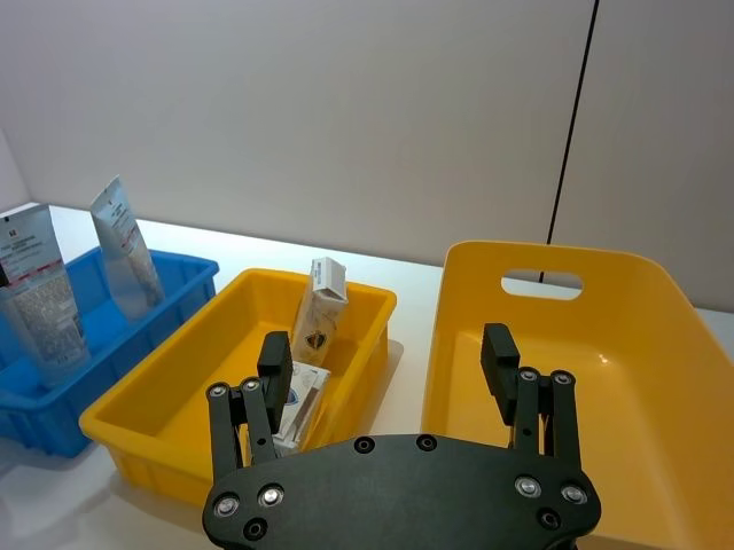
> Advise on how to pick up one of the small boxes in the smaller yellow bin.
Grip the box gently by two opposite sides so it isn't crushed, then lift it straight up clear of the bin walls.
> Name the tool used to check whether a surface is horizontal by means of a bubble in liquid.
A spirit level
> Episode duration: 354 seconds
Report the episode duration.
354 seconds
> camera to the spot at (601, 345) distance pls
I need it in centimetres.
approx. 48.0 centimetres
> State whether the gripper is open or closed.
The gripper is open, with its two fingers spread wide apart.
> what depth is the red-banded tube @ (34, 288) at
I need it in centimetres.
approx. 38.1 centimetres
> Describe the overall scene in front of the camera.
A blue bin, a smaller yellow bin and a larger yellow-orange bin stand on a white surface against a pale wall. The blue bin holds clear packages with printed labels, the smaller yellow bin holds a couple of small boxes, and no items can be seen in the larger one. A black two-fingered gripper reaches in from the bottom of the view.
